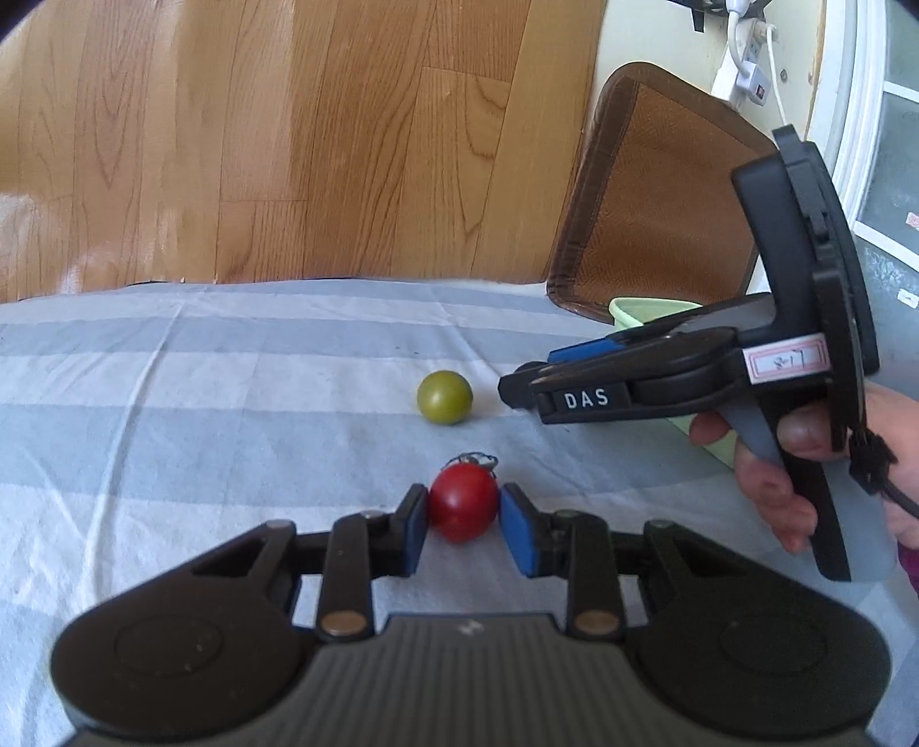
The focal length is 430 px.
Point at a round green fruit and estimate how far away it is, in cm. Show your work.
Pixel: (445, 395)
Edges: (416, 397), (472, 397)
Span in pixels = 472 - 416 = 56 px
Actual span ≈ 2.8 cm
Depth = focal length · actual span / span in pixels = 430 · 2.8 / 56 = 21.5 cm
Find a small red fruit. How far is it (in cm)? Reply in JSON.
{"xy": [464, 491], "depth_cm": 14.1}
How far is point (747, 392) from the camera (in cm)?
11.8
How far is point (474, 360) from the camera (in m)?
0.284
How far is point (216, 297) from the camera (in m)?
0.308
